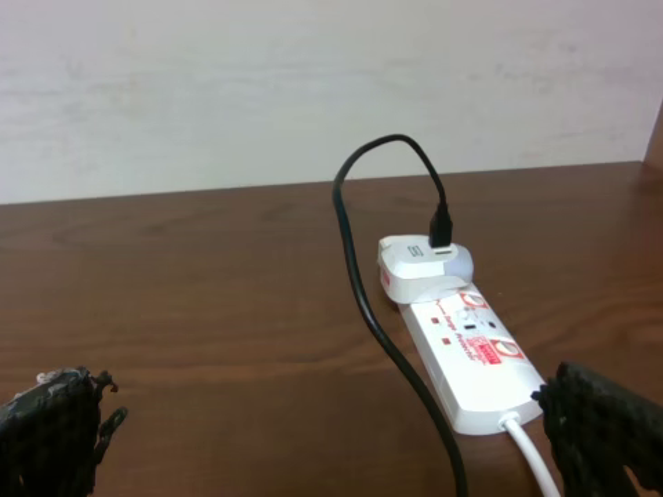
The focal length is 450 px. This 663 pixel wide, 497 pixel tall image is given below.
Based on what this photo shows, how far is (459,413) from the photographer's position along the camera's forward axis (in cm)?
27.7

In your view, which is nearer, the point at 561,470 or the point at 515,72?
the point at 561,470

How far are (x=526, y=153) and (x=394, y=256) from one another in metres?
0.41

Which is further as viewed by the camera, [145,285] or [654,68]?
[654,68]

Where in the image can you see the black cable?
(381, 336)

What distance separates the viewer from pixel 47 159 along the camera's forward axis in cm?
55.9

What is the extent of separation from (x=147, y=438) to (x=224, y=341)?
0.10 meters

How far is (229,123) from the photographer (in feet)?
1.87

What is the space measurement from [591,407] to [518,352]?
0.25m

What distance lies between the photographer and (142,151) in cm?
57.2

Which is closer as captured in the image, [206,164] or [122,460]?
[122,460]

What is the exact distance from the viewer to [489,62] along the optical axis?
22.90 inches

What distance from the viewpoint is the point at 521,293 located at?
16.19 inches

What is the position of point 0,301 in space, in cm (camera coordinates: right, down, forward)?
(-31.5, 5.1, 41.1)

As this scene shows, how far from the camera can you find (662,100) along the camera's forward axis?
0.64 m

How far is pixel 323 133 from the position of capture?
0.60 m

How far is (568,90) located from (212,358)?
579 mm

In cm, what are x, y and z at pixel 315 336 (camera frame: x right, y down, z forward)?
(-1.3, 7.1, 36.5)
